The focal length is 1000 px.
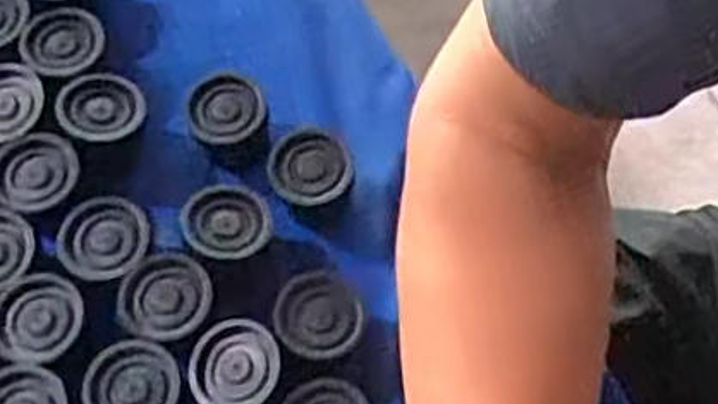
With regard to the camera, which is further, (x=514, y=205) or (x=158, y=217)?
(x=158, y=217)

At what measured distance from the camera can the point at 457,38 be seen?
0.378 metres

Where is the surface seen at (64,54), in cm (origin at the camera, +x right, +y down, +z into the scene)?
(-12.7, -6.4, 44.1)

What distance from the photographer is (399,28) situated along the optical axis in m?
1.355

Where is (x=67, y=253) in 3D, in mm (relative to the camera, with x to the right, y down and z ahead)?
(-116, 20, 408)

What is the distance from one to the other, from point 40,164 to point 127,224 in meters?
0.046

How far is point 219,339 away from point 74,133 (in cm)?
10.8

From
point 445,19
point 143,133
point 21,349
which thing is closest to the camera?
point 21,349

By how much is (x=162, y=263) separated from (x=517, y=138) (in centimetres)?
15.0

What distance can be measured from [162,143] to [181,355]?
0.099 m

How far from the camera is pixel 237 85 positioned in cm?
43.9

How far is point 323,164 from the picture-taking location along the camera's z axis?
16.60 inches

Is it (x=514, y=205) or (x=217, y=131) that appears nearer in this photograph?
(x=514, y=205)

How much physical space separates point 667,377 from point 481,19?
0.755ft

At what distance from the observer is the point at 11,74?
435mm

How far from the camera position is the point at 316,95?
1.500 feet

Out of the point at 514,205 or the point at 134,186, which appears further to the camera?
the point at 134,186

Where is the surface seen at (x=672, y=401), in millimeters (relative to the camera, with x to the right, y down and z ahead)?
(157, 100, 496)

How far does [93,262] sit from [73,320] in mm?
25

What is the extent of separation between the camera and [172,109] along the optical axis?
435mm

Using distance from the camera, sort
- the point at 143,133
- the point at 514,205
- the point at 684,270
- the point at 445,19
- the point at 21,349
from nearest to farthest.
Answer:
the point at 514,205 < the point at 21,349 < the point at 143,133 < the point at 684,270 < the point at 445,19

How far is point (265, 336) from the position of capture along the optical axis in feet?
1.270

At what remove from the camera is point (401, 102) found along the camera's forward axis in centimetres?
45.8
